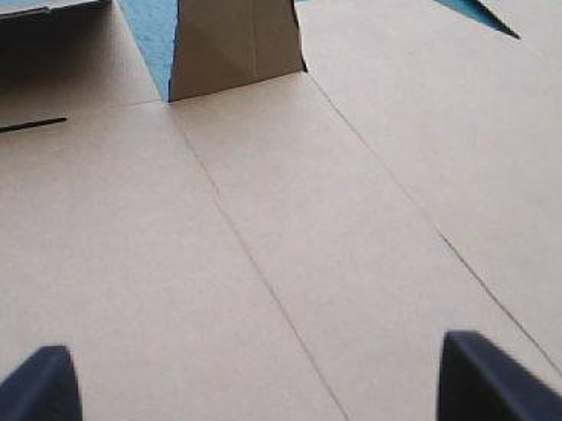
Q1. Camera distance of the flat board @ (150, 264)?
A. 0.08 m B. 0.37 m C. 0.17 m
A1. B

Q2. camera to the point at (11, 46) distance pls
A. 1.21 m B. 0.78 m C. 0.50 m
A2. C

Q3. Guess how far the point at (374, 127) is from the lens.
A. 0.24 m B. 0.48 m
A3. B

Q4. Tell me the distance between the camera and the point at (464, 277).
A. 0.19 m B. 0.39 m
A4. B

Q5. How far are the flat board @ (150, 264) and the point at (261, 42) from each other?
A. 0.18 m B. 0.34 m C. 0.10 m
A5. A

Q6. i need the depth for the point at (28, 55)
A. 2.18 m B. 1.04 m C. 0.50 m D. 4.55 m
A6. C

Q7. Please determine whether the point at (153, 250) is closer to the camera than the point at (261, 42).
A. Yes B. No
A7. A

